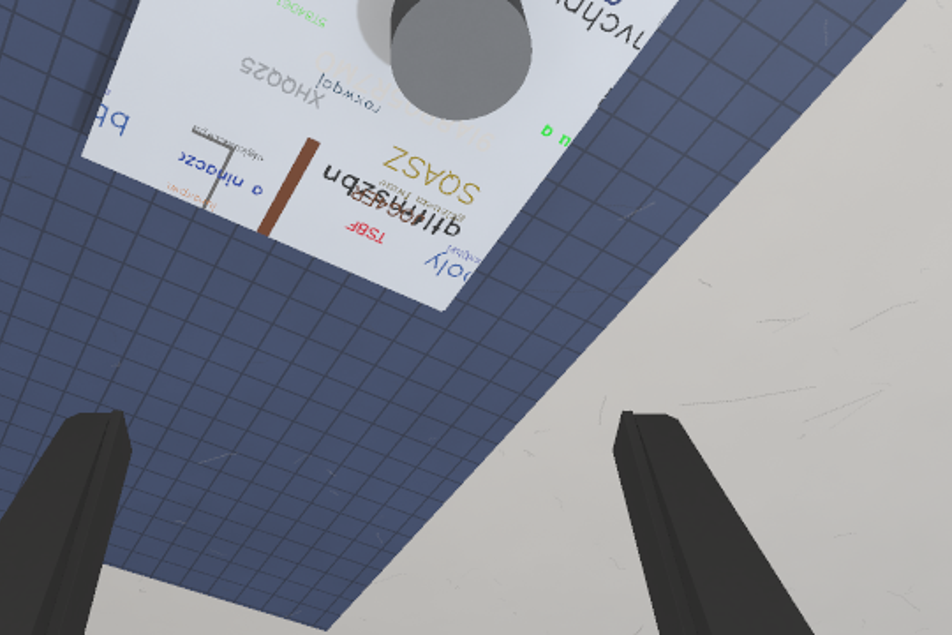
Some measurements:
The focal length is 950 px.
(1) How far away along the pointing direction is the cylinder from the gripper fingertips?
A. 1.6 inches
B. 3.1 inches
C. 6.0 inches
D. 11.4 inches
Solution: C
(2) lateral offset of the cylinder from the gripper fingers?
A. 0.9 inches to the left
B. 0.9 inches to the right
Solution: B
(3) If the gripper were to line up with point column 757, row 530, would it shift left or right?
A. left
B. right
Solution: B
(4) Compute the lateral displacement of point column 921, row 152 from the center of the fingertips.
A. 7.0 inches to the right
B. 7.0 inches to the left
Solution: A
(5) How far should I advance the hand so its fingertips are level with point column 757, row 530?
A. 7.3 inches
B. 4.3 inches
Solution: A
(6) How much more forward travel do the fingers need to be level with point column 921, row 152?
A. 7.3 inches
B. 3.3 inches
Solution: A
